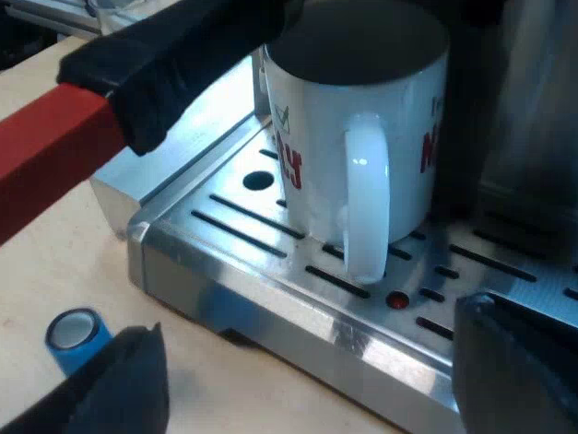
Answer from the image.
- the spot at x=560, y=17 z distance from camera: 0.23 meters.
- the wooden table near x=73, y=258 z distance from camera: 0.38 meters.
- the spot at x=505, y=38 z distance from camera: 0.25 meters.
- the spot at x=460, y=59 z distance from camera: 0.27 meters.
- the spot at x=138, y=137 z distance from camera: 0.15 meters.
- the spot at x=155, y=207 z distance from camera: 0.33 meters.
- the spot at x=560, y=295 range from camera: 0.25 meters.
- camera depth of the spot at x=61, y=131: 0.14 meters.
